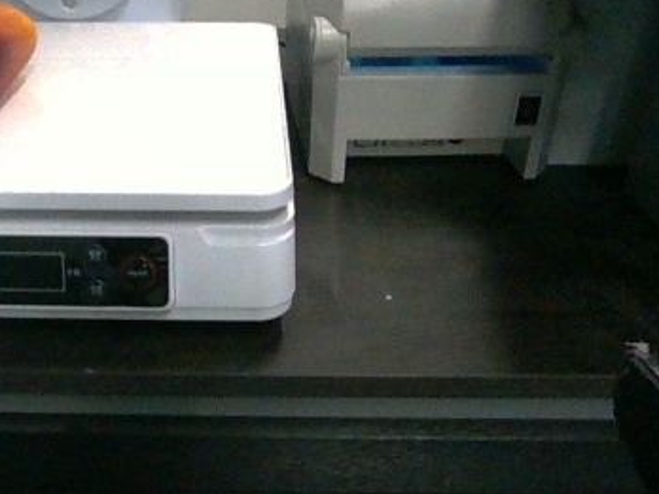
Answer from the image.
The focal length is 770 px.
Estimate how much forward motion is left before the fingertips draw even with the white printer at pixel (427, 14). I need it in centimeters. 41.7 cm more.
How far across, left or right, is the white printer at pixel (427, 14) from the jaws (centimeters)? My estimate is 11.6 cm to the right.
